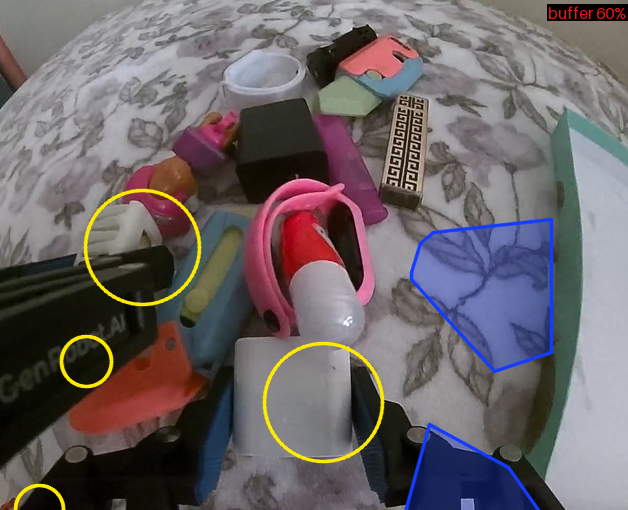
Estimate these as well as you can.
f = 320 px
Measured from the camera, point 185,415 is 8 cm away.
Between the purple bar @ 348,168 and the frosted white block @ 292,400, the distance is 11 cm.
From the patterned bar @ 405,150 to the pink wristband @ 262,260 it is 10 cm.
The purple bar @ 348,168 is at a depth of 16 cm.
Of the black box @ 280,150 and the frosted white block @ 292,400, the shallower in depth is the frosted white block.
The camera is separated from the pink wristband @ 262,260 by 10 cm.
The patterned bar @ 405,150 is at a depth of 16 cm.
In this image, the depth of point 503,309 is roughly 13 cm.
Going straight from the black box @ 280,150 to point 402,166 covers 6 cm.
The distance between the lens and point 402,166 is 15 cm.
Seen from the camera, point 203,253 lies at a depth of 14 cm.
